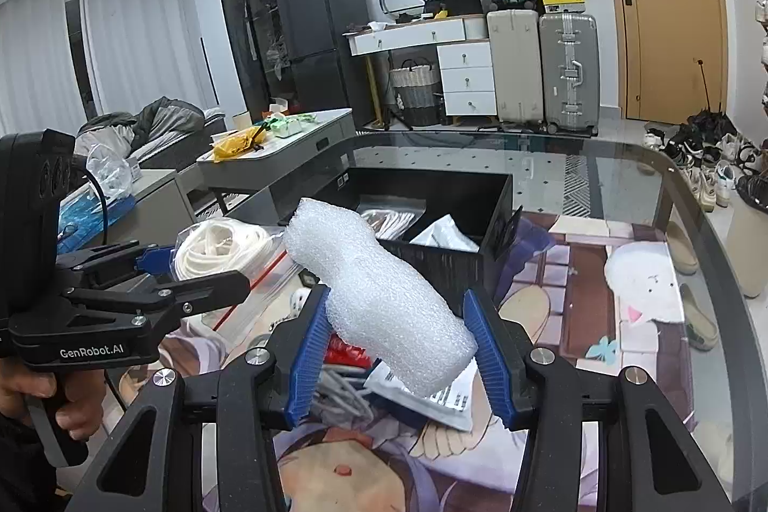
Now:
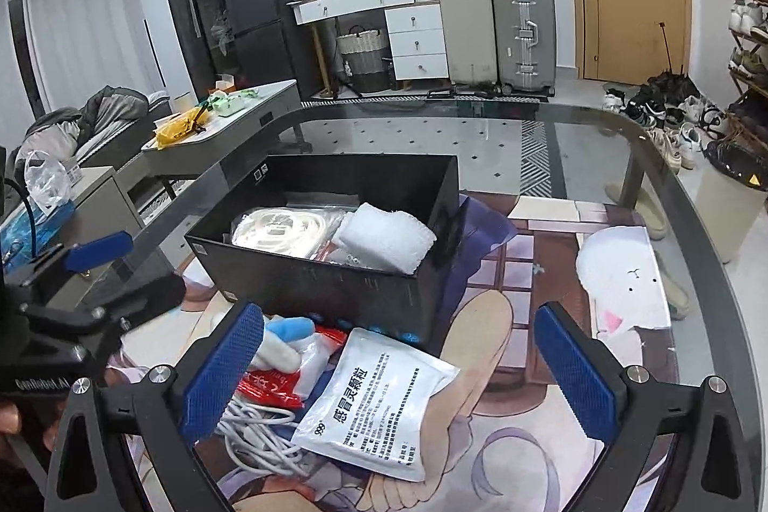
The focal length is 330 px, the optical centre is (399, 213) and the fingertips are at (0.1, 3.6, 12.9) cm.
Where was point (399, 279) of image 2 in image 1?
[470, 258]
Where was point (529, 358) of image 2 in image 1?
[563, 338]
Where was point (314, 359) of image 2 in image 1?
[384, 330]
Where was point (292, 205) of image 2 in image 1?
[365, 207]
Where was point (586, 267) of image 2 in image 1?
[613, 271]
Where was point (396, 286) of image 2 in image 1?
[467, 265]
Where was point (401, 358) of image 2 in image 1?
[459, 330]
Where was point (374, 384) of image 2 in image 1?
[435, 349]
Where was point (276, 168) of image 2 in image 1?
[356, 177]
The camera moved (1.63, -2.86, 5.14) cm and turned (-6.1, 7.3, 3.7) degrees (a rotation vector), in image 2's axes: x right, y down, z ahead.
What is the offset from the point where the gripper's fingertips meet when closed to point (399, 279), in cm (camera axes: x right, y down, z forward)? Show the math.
In image 1: (470, 258)
Lens distortion: small
Corrected for the turn = (470, 258) rotated by (6.1, -7.3, -3.7) degrees = (428, 219)
Shift in y = 219 - 279 = -60 px
Pixels from centre = 219 - 213 = 6 px
Depth = (focal length * move down - pixels from centre * move ahead) / shift = (330 * (-2.86) - 6 * 5.14) / (-60) = (-943.8 - 30.84) / (-60) = -974.64 / (-60) = 16.2 cm
Right of the camera = (x - centre x) * depth / focal length = (399 - 399) * 16.2 / 330 = 0.0 cm
Down from the camera = (y - centre y) * depth / focal length = (279 - 213) * 16.2 / 330 = 3.2 cm
From the fingertips = (right, down, depth) - fingertips = (0.0, 3.2, 16.2) - (0.1, 3.6, 12.9) = (-0.1, -0.4, 3.3) cm
Would closing now pinch that exact spot? no
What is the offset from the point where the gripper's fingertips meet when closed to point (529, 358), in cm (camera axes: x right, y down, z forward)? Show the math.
In image 1: (563, 338)
Lens distortion: significant, but it mostly cancels in the depth
Corrected for the turn = (563, 338) rotated by (6.1, -7.3, -3.7) degrees = (515, 285)
Shift in y = 285 - 358 = -73 px
Pixels from centre = 285 - 213 = 72 px
Depth = (focal length * move down - pixels from centre * move ahead) / shift = (330 * (-2.86) - 72 * 5.14) / (-73) = (-943.8 - 370.08) / (-73) = -1313.88 / (-73) = 18.0 cm
Right of the camera ~ 8.1 cm
Down from the camera ~ 9.1 cm
From the fingertips = (right, down, depth) - fingertips = (8.1, 9.1, 18.0) - (0.1, 3.6, 12.9) = (8.0, 5.5, 5.1) cm
Would closing now pinch that exact spot? no
